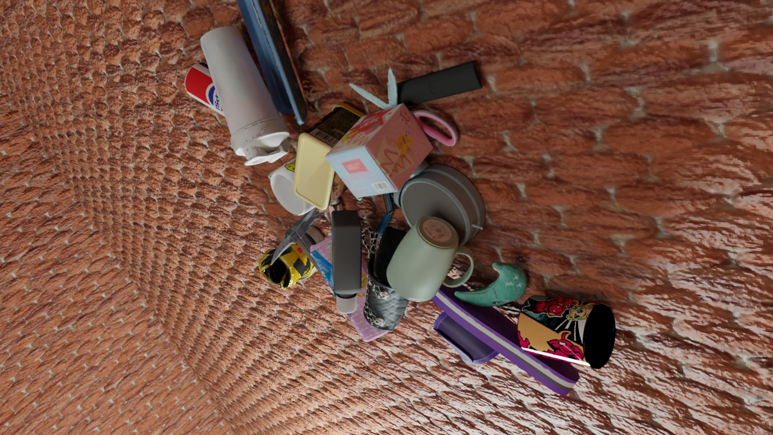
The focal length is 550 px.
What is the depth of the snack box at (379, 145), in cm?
74.6
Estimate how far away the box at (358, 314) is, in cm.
106.4
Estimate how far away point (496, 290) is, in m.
0.78
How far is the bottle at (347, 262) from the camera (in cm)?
95.8
